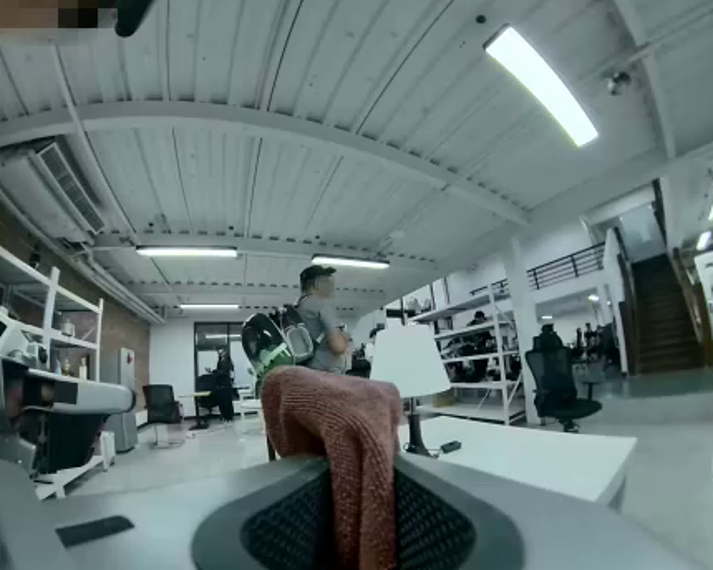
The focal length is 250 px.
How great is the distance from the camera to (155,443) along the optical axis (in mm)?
2941

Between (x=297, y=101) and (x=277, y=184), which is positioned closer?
(x=297, y=101)

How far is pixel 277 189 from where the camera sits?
262.2 cm

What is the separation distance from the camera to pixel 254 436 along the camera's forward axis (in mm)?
3541

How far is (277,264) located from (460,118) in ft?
11.249

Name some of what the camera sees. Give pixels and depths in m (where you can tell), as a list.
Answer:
- cloth [349,511]
- lamp [410,371]: 0.555 m

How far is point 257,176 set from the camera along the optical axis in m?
2.399

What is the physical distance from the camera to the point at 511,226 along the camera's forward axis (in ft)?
10.953

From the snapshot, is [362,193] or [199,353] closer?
[362,193]

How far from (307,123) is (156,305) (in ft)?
17.253

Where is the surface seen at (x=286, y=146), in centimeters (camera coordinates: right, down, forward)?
(-61.5, -123.6, 210.6)

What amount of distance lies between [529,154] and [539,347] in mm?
1977

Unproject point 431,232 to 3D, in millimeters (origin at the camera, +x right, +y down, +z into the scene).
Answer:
(1122, -803, 3708)

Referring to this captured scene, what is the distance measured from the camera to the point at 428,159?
7.738ft

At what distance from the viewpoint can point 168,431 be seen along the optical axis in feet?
12.015

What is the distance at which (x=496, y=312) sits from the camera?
2.960 metres

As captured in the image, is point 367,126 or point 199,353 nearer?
point 367,126

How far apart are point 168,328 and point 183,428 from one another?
220.2 centimetres
